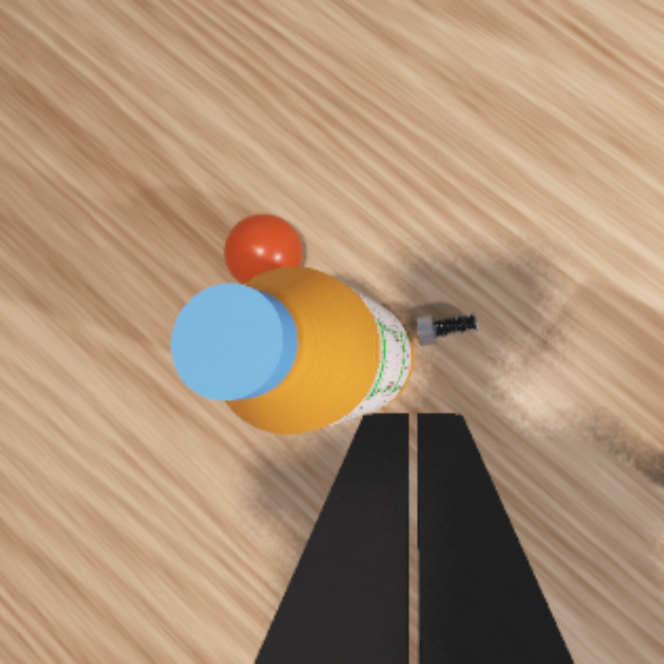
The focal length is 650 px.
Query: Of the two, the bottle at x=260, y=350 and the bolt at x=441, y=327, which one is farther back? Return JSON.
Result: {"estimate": "bolt"}
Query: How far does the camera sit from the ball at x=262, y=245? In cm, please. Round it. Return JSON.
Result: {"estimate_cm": 32}
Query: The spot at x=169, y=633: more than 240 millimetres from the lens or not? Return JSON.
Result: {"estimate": true}
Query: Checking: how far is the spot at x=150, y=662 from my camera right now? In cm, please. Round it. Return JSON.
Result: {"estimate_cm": 36}
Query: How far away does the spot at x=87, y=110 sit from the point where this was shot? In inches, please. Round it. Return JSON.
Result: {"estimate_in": 15}
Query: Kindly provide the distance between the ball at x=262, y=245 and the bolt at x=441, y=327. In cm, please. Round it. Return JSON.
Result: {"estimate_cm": 10}
